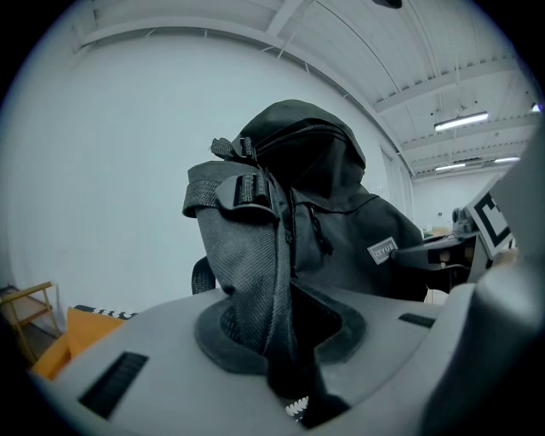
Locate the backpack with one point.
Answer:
[341, 213]

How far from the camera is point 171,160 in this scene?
1.514 feet

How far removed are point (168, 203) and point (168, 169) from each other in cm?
15.9

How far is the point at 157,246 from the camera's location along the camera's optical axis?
0.42 m

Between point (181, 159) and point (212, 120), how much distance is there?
27.4 cm

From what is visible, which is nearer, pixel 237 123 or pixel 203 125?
pixel 203 125

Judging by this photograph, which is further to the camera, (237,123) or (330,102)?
(330,102)

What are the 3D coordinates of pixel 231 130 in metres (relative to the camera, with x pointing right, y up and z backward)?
(-0.240, 0.460, -0.597)

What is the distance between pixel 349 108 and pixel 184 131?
200.7 centimetres

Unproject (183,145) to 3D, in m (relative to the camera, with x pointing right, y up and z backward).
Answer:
(-0.437, 0.336, -0.486)

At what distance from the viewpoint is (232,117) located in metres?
0.60

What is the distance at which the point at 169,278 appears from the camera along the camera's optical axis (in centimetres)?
43.0

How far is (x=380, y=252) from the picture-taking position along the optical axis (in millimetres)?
151

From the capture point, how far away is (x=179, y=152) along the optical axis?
18.79 inches

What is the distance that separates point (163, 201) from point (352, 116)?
2194 millimetres

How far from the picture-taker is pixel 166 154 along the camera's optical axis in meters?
0.45

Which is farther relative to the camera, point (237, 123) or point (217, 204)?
point (237, 123)

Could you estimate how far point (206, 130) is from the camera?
1.759 feet
